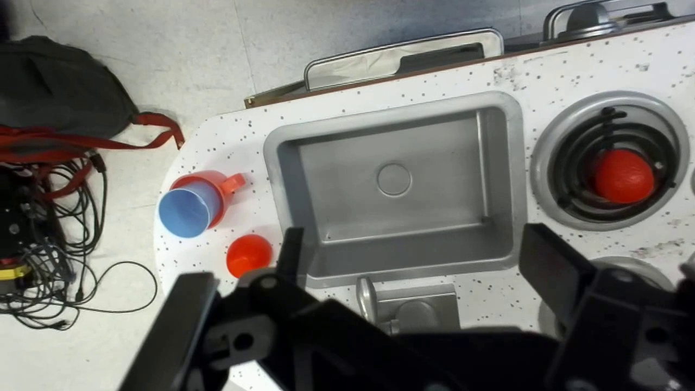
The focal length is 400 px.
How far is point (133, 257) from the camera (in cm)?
113.1
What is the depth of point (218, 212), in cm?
37.2
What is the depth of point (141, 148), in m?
1.01
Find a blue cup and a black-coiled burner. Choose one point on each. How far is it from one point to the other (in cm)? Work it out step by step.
Blue cup: pixel (191, 202), depth ~ 35.4 cm
Black-coiled burner: pixel (599, 136), depth ~ 35.1 cm
Gap across the image ~ 36.5 cm
Depth gap = 35.4 - 35.1 = 0.3 cm
Distance = sqrt(gap across the image**2 + depth gap**2) = sqrt(36.5**2 + 0.3**2) = 36.5 cm
